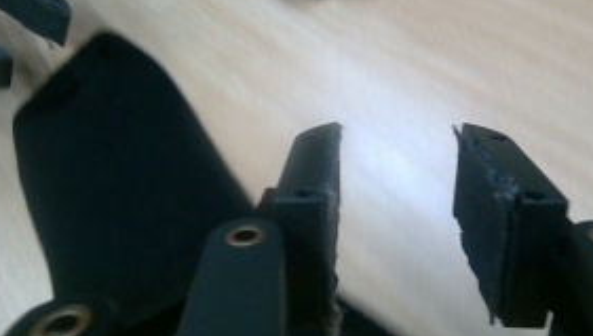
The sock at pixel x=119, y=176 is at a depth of 8.5 in.
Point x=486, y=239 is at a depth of 3.2 in.
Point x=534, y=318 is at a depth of 3.0 in.
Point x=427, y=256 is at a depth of 6.7 in.
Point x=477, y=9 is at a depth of 9.2 in.
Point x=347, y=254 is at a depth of 7.0 in.
